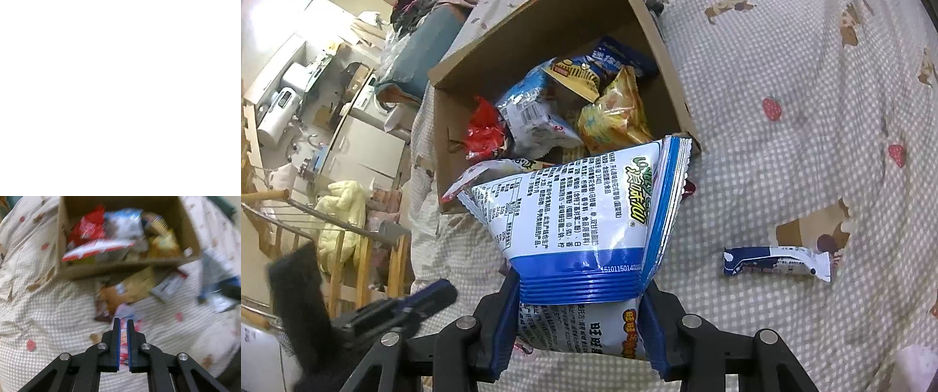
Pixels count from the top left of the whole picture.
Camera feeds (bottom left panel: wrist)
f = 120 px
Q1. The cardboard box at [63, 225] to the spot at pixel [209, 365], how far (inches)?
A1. Estimated: 16.6 inches.

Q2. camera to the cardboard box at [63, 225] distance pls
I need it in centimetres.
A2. The cardboard box at [63, 225] sits about 18.2 centimetres away.

